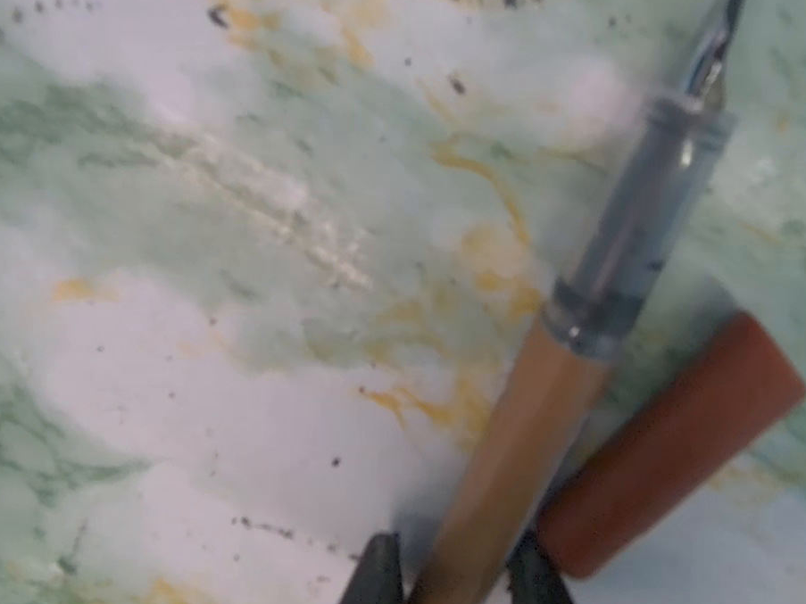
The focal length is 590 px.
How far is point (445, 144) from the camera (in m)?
0.08
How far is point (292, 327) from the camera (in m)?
0.09
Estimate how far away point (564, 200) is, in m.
0.08
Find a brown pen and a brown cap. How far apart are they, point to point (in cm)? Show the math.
Brown pen: pixel (574, 343), depth ≈ 7.2 cm
Brown cap: pixel (735, 388), depth ≈ 7.5 cm
Offset in the image plane ≈ 2.2 cm
Depth offset = 7.5 - 7.2 = 0.3 cm
Total distance = sqrt(offset in the image plane^2 + depth offset^2) = sqrt(2.2^2 + 0.3^2) = 2.2 cm
